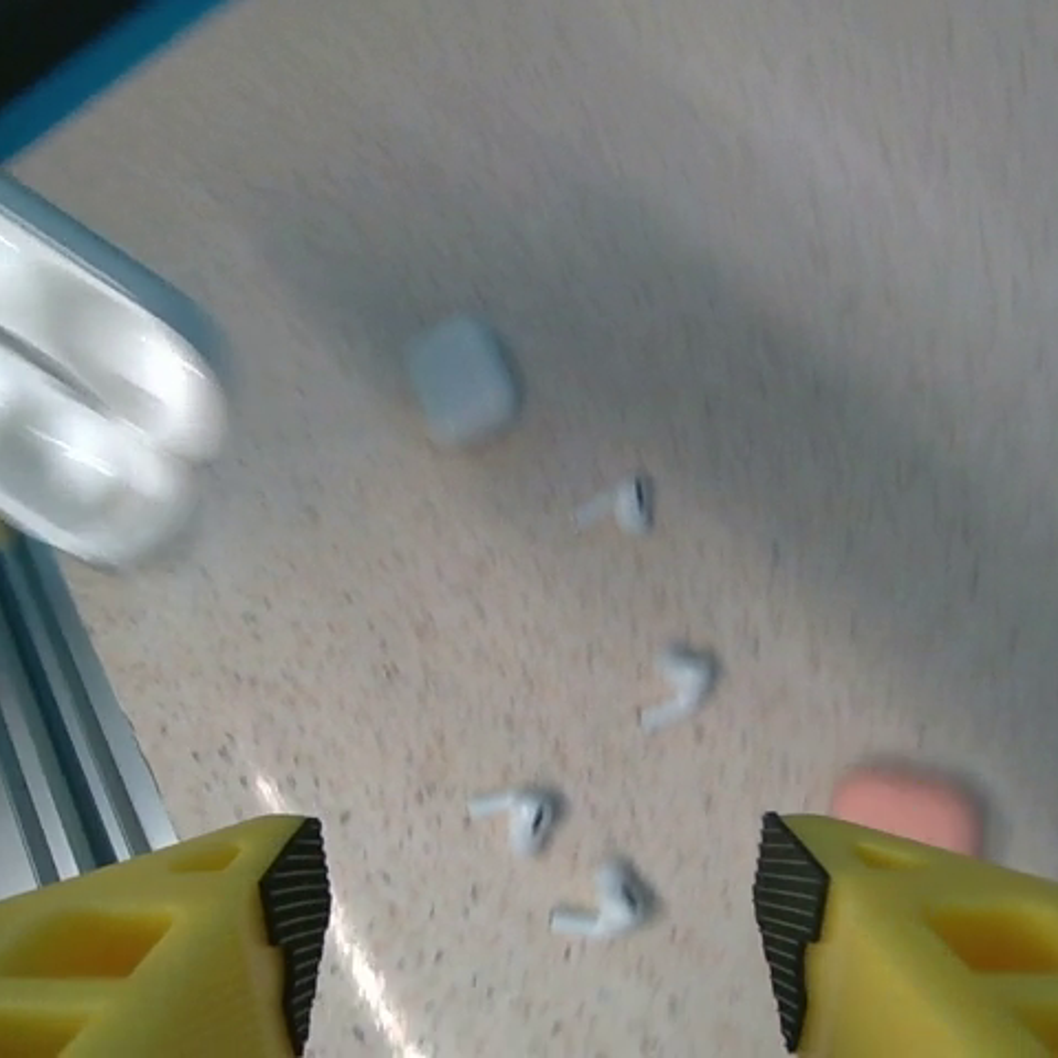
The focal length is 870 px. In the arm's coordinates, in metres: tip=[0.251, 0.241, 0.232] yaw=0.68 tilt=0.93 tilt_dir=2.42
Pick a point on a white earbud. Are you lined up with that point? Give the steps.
White earbud: at (624, 898)
Going straight down, the gripper lands at: (689, 922)
Gap right in the picture ≈ -0.019 m
Gap up in the picture ≈ 0.008 m
Picture right, in the arm's axes = (cos(yaw), sin(yaw)) = (cos(0.68), sin(0.68)) = (0.778, 0.629)
Picture up, in the arm's axes = (-sin(yaw), cos(yaw)) = (-0.629, 0.778)
Move = gap right × picture right + gap up × picture up = -0.019 × (0.778, 0.629) + 0.008 × (-0.629, 0.778) = (-0.020, -0.006) m
Goal = tip + move = (0.251, 0.241) + (-0.020, -0.006) = (0.231, 0.235) m
Distance to move = √((-0.020)² + (-0.006)²) = 0.021 m
Lined up (within 0.02 m)? 0.021 ≥ 0.02, so no
